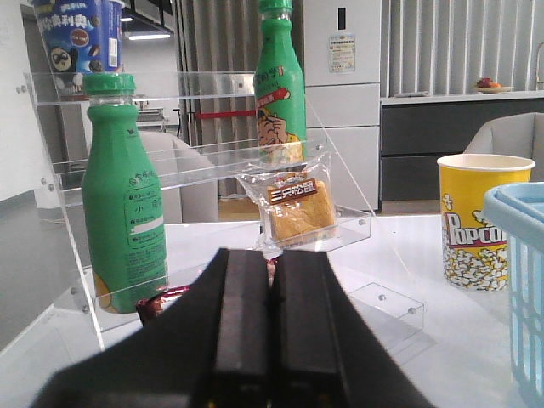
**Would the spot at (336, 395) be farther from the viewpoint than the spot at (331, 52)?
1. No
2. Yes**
1. No

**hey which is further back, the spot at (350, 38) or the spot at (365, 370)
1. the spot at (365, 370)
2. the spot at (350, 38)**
2. the spot at (350, 38)

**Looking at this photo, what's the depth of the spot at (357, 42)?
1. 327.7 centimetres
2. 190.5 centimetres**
1. 327.7 centimetres

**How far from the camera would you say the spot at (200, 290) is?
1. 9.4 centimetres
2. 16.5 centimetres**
1. 9.4 centimetres

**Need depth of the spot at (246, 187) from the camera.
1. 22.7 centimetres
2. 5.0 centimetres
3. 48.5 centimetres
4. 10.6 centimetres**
3. 48.5 centimetres

